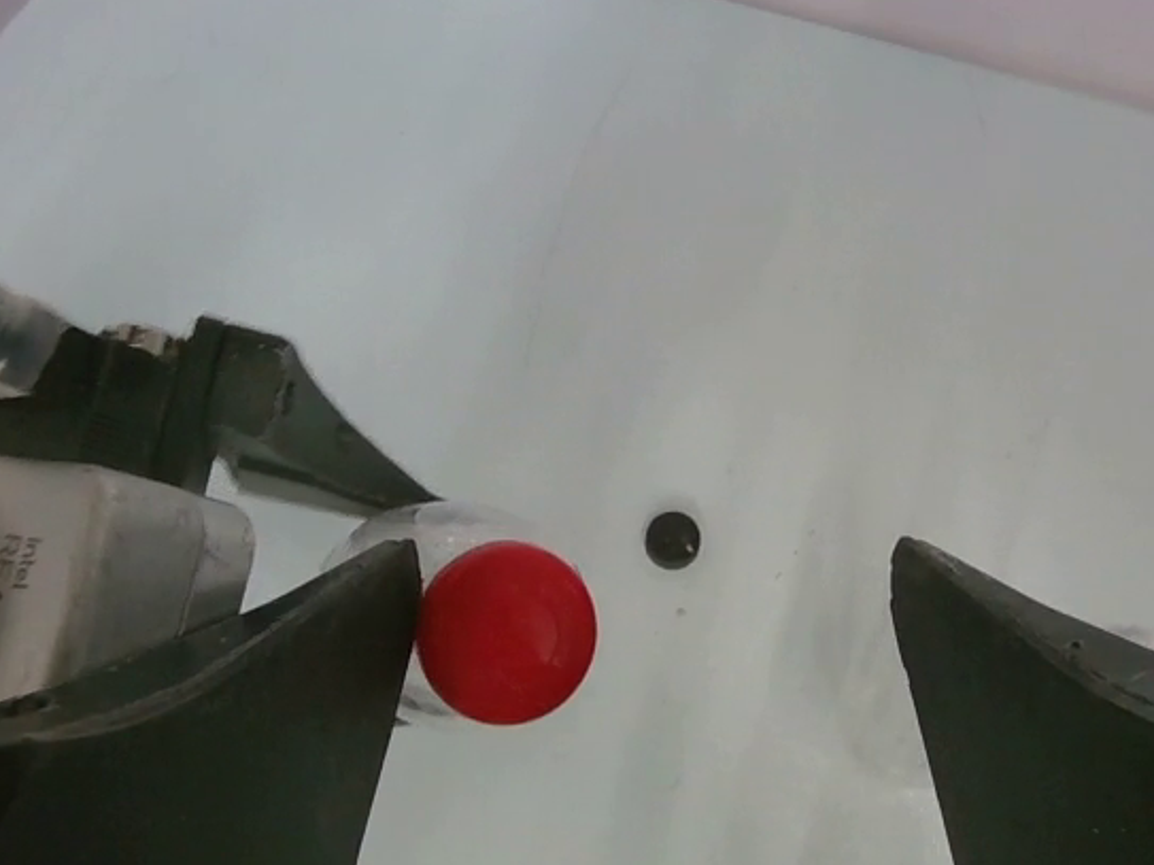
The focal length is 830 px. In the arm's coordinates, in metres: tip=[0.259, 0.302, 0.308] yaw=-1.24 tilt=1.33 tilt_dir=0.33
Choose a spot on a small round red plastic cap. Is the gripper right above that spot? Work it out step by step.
Small round red plastic cap: pixel (506, 632)
Spot straight below the gripper: (657, 748)
Error right in the picture ≈ -0.023 m
Error up in the picture ≈ -0.015 m (measured in the arm's xy plane; from this camera angle, the point appears above the landing spot)
Picture right, in the arm's axes = (cos(yaw), sin(yaw)) = (cos(-1.24), sin(-1.24)) = (0.325, -0.946)
Picture up, in the arm's axes = (-sin(yaw), cos(yaw)) = (0.946, 0.325)
Move = error right · picture right + error up · picture up = -0.023 · (0.325, -0.946) + (-0.015) · (0.946, 0.325) = (-0.022, 0.017) m
New position = tip + move = (0.259, 0.302) + (-0.022, 0.017) = (0.237, 0.319) m
Length of the move = √((-0.022)² + 0.017²) = 0.028 m
Lined up (within 0.02 m)? 0.028 ≥ 0.02, so no
